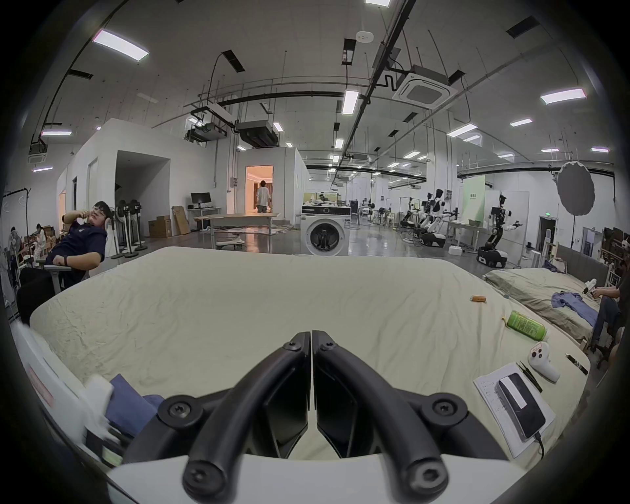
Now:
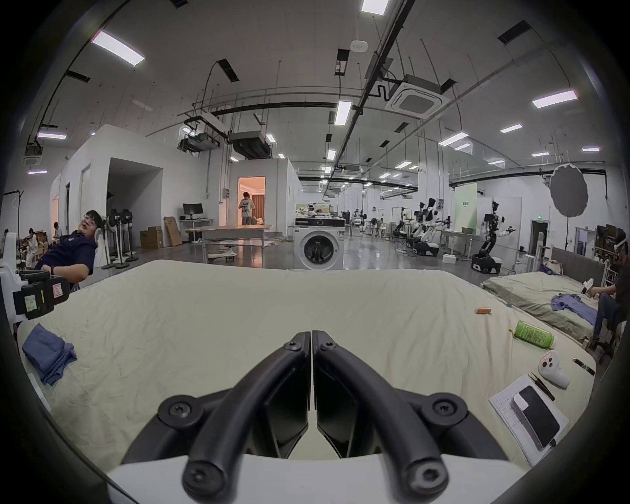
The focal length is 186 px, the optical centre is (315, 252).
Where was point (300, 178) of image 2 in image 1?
[308, 167]
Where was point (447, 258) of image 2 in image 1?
[453, 249]
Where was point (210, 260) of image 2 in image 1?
[218, 247]
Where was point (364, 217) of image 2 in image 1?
[372, 206]
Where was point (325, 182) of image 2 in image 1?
[333, 171]
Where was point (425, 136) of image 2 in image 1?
[434, 127]
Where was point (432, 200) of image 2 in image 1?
[440, 191]
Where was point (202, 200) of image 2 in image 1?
[210, 189]
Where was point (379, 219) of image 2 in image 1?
[387, 208]
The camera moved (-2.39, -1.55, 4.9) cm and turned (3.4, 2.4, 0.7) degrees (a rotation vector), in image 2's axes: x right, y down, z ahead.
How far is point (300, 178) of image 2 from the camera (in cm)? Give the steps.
In image 1: (308, 167)
Lens distortion: small
Without the rotation = (308, 167) rotated by (-3.4, -2.4, -0.7) degrees = (299, 180)
Shift in y = 180 - 178 = 2 px, too small to triangulate
Estimated depth ≈ 835.1 cm
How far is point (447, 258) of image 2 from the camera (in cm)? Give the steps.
In image 1: (453, 249)
Lens distortion: too large to triangulate
Estimated depth ≈ 374.0 cm
